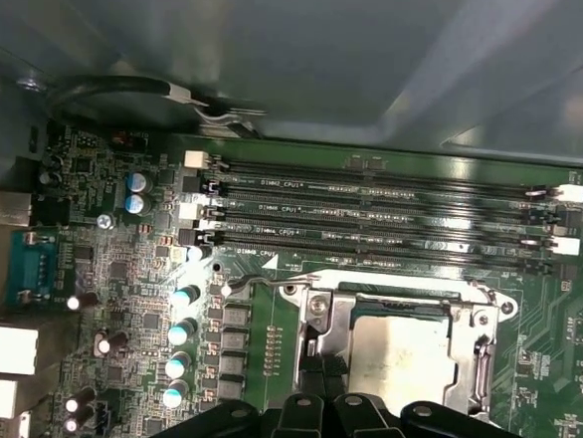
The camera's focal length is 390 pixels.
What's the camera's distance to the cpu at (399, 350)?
Around 6.4in.
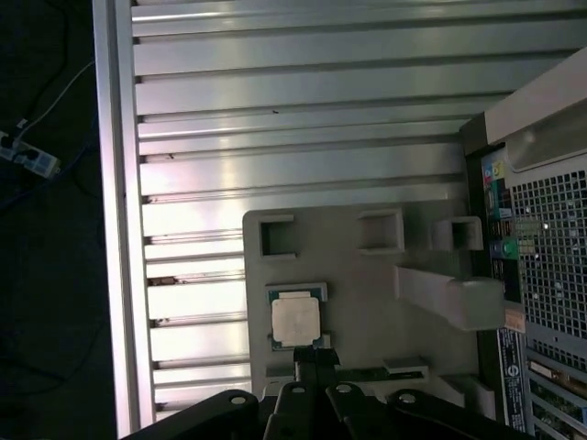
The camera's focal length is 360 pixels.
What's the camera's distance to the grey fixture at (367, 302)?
Around 13.6in.
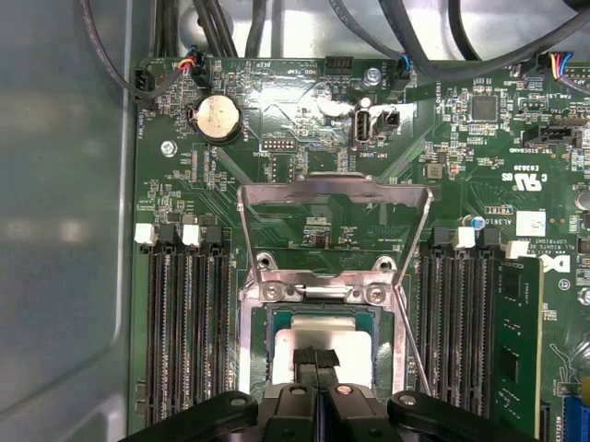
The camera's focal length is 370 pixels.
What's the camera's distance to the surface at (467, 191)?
Around 6.6in.
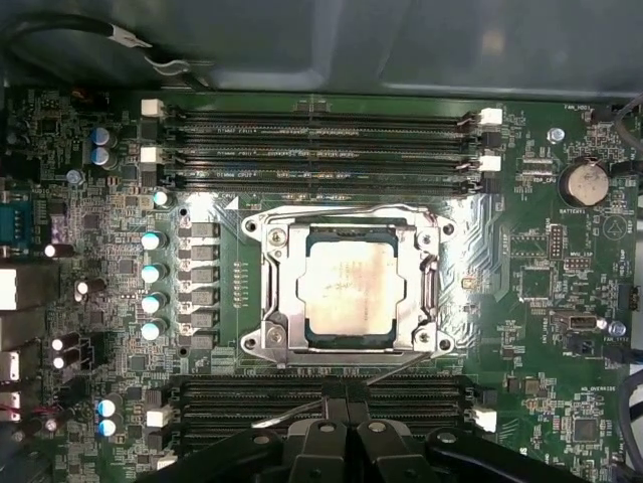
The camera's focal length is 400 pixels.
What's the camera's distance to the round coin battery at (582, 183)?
Around 7.4in.
